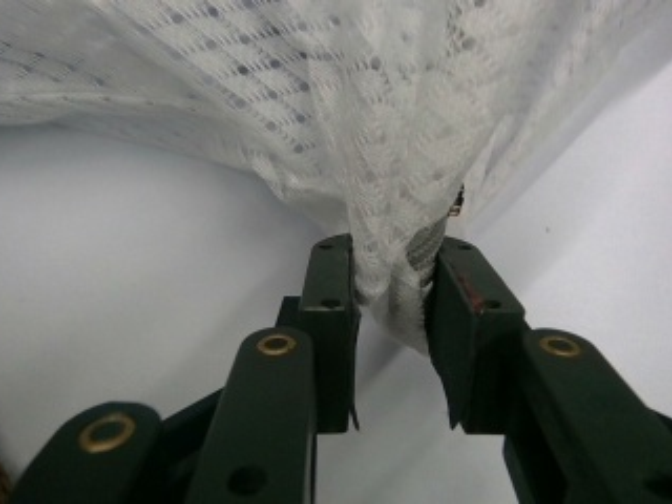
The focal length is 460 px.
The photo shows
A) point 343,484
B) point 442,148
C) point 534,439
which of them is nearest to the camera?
point 534,439

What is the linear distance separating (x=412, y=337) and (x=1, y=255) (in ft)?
0.417

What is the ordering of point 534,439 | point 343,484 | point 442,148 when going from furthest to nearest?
1. point 343,484
2. point 442,148
3. point 534,439

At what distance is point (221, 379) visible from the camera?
0.420 feet

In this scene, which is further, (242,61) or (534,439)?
(242,61)

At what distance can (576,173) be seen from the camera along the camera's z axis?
14.8 cm

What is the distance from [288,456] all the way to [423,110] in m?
0.063

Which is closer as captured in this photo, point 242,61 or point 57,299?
point 242,61

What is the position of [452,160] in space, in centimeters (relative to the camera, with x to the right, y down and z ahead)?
(2.2, -1.7, 8.5)

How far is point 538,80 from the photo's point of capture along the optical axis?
10.4 cm

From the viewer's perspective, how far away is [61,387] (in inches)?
5.01

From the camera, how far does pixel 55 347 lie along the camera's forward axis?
0.131 metres

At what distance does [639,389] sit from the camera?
127 millimetres

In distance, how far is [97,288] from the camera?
0.136 meters

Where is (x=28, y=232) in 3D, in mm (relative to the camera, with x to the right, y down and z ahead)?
(-95, -6, 142)

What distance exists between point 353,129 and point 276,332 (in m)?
0.041

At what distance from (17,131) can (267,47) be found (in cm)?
11.1

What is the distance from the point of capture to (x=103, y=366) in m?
0.129

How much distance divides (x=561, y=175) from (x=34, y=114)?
15.3cm

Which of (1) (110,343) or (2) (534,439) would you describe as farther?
(1) (110,343)

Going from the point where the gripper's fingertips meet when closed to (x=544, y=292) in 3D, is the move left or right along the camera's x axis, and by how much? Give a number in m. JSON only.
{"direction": "right", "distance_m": 0.050}

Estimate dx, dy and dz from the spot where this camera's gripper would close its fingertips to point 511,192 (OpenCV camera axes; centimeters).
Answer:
(4.4, -2.1, 3.4)

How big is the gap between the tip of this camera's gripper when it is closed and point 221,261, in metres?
0.055

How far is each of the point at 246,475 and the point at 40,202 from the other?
133 mm

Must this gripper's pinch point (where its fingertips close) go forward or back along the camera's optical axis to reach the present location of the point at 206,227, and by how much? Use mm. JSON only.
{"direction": "forward", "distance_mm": 31}

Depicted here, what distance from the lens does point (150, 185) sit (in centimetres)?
14.7

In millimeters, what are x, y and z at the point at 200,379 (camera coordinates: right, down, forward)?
(-38, 35, 128)
